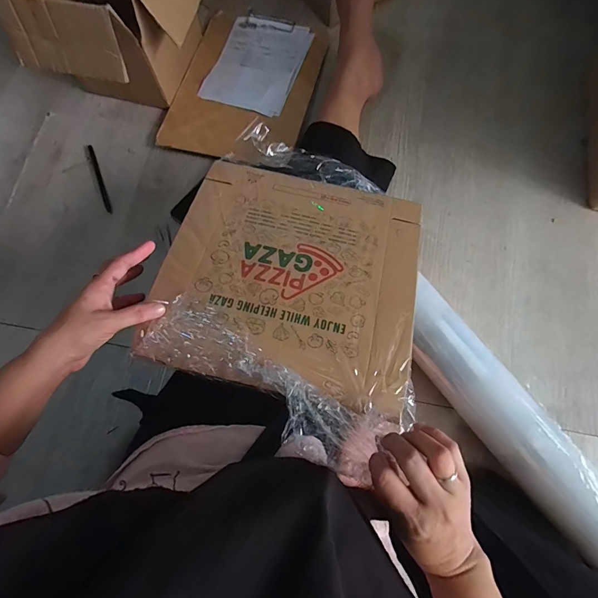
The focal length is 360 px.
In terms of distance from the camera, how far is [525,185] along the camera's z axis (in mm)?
600

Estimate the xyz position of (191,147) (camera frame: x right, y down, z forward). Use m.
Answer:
(-0.187, -0.265, 0.626)

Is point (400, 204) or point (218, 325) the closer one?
point (218, 325)

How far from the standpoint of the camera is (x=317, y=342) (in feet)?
1.199

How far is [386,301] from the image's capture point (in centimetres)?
39.1

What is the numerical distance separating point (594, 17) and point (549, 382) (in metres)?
0.740

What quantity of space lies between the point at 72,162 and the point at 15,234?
0.527 feet

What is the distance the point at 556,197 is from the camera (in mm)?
596

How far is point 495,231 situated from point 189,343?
50.5cm

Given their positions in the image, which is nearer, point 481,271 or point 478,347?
point 478,347

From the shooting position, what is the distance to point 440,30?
0.708 m

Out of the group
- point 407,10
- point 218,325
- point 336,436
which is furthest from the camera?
point 407,10

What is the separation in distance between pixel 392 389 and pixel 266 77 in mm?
587

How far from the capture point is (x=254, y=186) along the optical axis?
1.520 feet

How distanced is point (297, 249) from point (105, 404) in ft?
1.181

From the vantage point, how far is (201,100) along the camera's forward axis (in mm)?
636

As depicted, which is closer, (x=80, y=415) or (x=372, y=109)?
(x=80, y=415)

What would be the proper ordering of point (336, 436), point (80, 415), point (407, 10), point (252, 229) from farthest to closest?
point (407, 10) → point (80, 415) → point (252, 229) → point (336, 436)

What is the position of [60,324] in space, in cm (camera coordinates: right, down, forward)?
(-21.8, 2.4, 32.9)

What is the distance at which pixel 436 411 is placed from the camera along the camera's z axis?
51.0cm

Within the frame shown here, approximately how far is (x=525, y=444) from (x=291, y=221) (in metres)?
0.386

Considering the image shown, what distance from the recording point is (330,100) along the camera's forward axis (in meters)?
0.584

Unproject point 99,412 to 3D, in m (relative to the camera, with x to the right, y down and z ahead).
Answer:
(-0.285, 0.163, 0.516)
